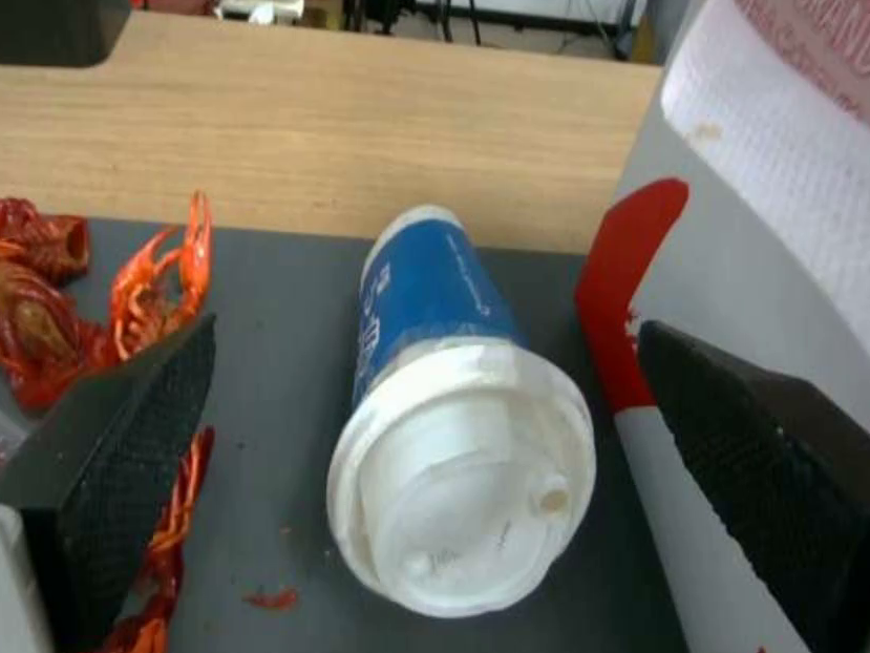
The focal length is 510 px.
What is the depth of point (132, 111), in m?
0.388
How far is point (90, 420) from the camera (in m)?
0.082
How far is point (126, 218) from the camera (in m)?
0.318
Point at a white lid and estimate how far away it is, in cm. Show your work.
Location: (462, 474)
Edges: (354, 413), (569, 539)
Span in pixels = sqrt((569 - 354)**2 + (539 - 413)**2) = 249 px
True span ~ 8.0 cm
Depth = focal length * true span / span in pixels = 510 * 8.0 / 249 = 16.4 cm
